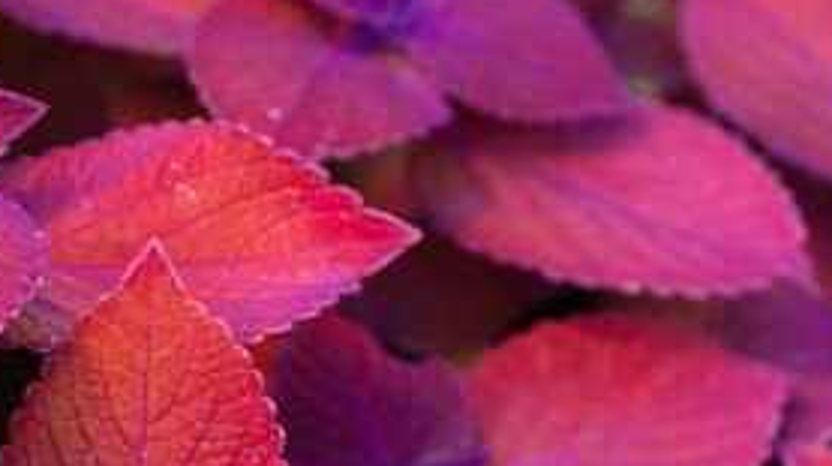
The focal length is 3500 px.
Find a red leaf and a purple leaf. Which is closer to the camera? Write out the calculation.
Red leaf: pixel (202, 223), depth ≈ 55.8 cm
Purple leaf: pixel (617, 202), depth ≈ 64.7 cm
Depths: 55.8 < 64.7
Closer: red leaf
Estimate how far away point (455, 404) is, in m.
0.614
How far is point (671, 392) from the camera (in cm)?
63.1
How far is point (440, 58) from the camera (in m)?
0.647
